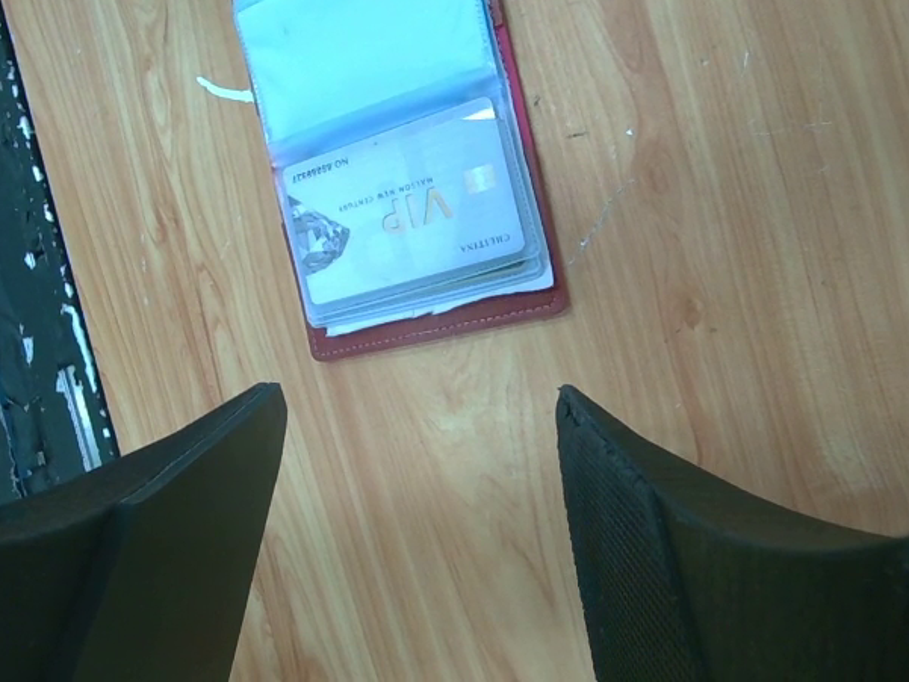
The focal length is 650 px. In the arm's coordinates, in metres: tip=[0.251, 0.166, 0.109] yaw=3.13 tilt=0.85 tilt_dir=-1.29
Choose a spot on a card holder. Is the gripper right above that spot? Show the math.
Card holder: at (362, 68)
Going straight down, the gripper lands at: (502, 354)
Gap right in the image ≈ -0.049 m
Gap up in the image ≈ 0.102 m
Image right, in the arm's axes = (cos(yaw), sin(yaw)) = (cos(3.13), sin(3.13)) = (-1.000, 0.012)
Image up, in the arm's axes = (-sin(yaw), cos(yaw)) = (-0.012, -1.000)
Move = gap right · image right + gap up · image up = -0.049 · (-1.000, 0.012) + 0.102 · (-0.012, -1.000) = (0.048, -0.103) m
New position = tip + move = (0.251, 0.166) + (0.048, -0.103) = (0.299, 0.063) m
Length of the move = √(0.048² + (-0.103)²) = 0.114 m
Lined up (within 0.02 m)? 0.114 ≥ 0.02, so no
